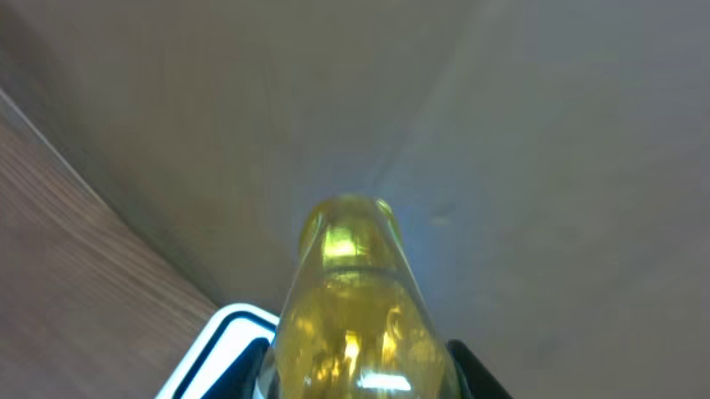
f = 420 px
Weighing the spot at column 429, row 93 against the spot at column 301, row 81 for camera distance, the nearer is the spot at column 429, row 93.
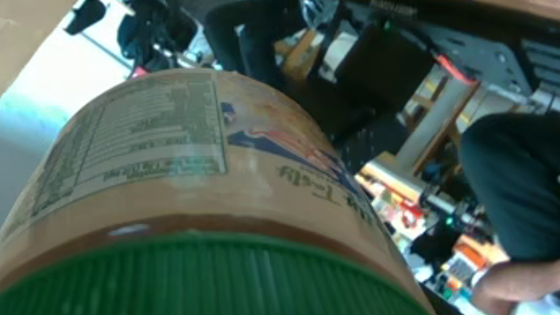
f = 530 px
Weighing the spot at column 351, row 151 against the spot at column 396, row 207 for camera distance, the nearer is the spot at column 351, row 151.
